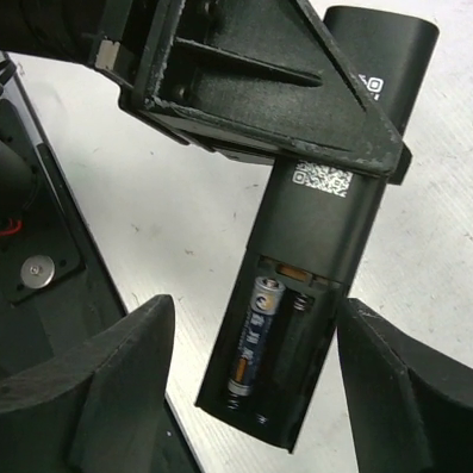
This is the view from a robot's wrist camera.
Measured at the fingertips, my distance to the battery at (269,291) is 0.01 m.
